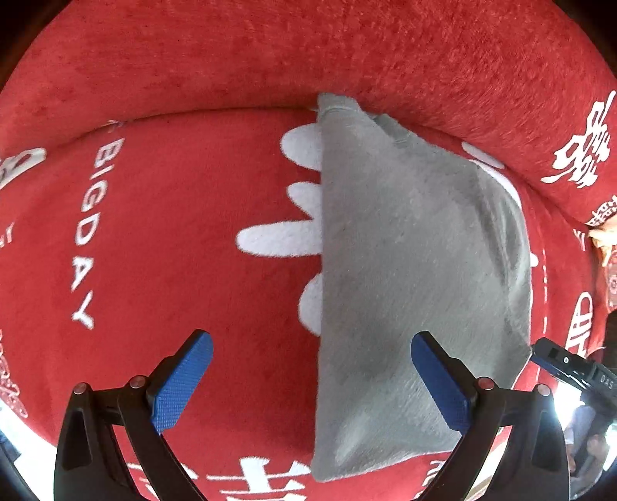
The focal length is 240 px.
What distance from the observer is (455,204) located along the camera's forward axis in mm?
157

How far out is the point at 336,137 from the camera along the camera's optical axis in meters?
0.152

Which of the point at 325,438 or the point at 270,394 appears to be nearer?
the point at 325,438

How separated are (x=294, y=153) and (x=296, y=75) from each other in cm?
6.9

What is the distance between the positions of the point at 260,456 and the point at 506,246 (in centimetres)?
27.8

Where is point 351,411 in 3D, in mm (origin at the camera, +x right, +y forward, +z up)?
(24, 117, -86)

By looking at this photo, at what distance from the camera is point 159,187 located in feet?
0.547

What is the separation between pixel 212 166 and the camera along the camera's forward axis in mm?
176

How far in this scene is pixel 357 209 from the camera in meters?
0.138

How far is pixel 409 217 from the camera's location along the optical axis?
13.8 centimetres

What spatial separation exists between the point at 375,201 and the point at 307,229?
60 mm

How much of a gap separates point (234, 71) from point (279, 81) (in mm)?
36

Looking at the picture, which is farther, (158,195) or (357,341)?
(158,195)

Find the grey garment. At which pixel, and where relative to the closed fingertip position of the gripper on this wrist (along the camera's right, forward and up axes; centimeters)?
(405, 293), offset (5.5, -0.1, 1.7)

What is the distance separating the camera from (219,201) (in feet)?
0.569

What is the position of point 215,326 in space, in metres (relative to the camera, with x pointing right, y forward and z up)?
(-0.069, 0.161, -0.047)

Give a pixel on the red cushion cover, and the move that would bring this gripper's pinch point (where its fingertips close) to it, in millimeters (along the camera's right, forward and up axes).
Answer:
(174, 251), offset (-105, 32, 44)

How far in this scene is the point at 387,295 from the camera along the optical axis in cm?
12.9
